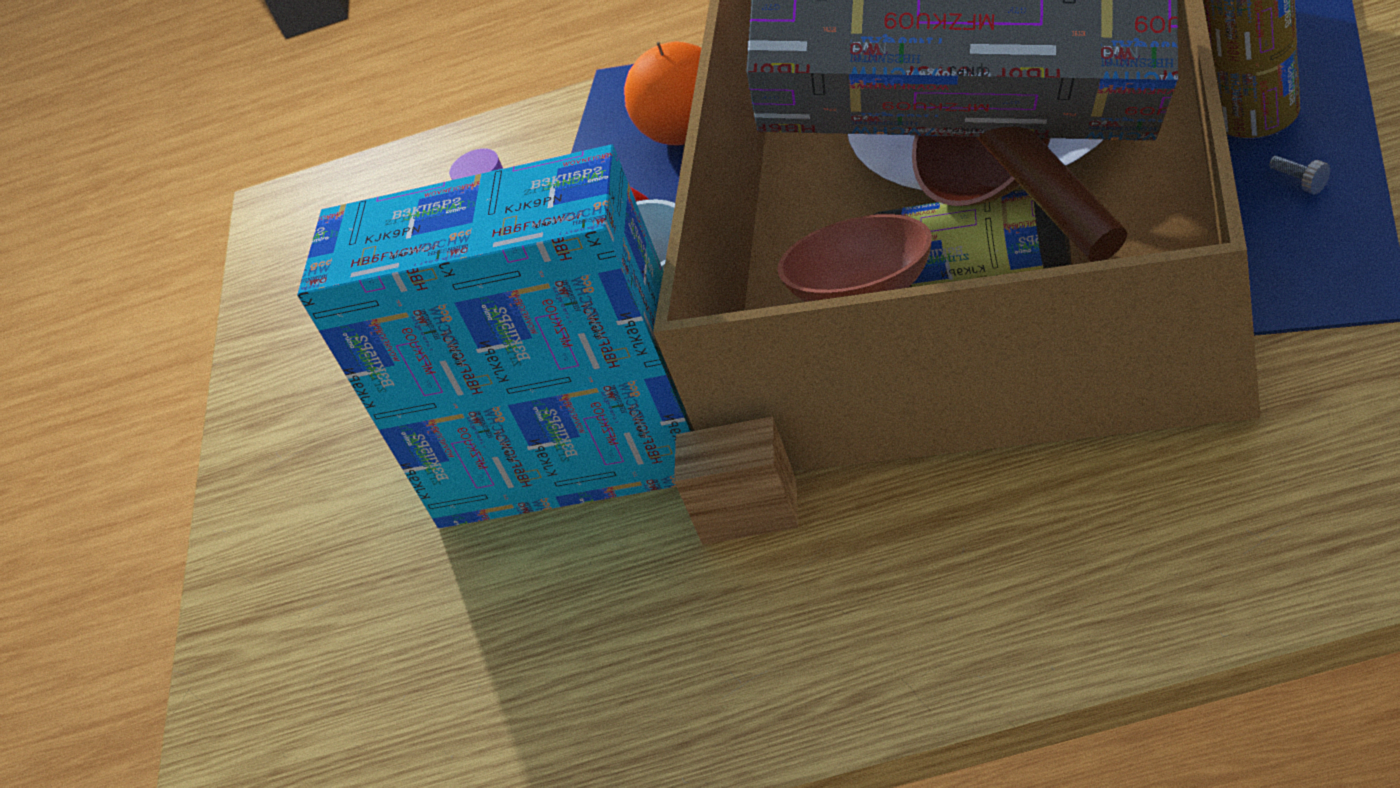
Looking at this photo, what's the depth of point (x=1182, y=34)?
[A] 0.57 m [B] 2.32 m [C] 1.14 m
Answer:
[C]
If I'm looking through this camera, how far away is the bowl @ (x=856, y=257)?
[A] 0.26 m [B] 1.01 m [C] 0.51 m [D] 0.13 m
Answer:
[B]
Tell me how far into the scene the box @ (x=504, y=335) sits, measured from the camera.
[A] 0.91 m [B] 0.48 m
Answer:
[A]
What's the camera's distance to the bolt @ (x=1308, y=174)?
[A] 0.68 m [B] 1.00 m
Answer:
[B]
